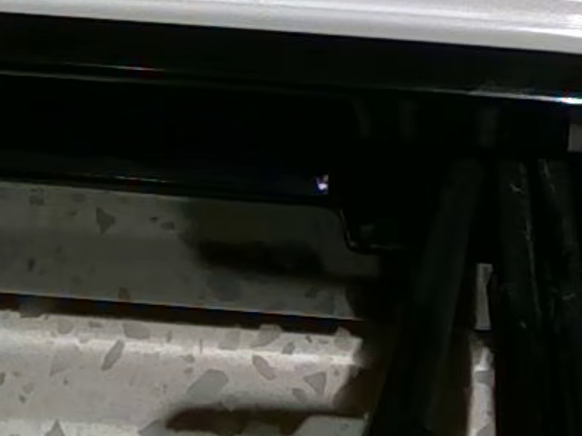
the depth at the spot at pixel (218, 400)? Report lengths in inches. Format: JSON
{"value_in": 6.3}

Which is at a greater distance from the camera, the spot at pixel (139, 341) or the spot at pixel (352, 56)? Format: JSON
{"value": "spot at pixel (139, 341)"}

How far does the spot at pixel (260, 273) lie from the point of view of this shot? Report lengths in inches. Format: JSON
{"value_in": 5.5}

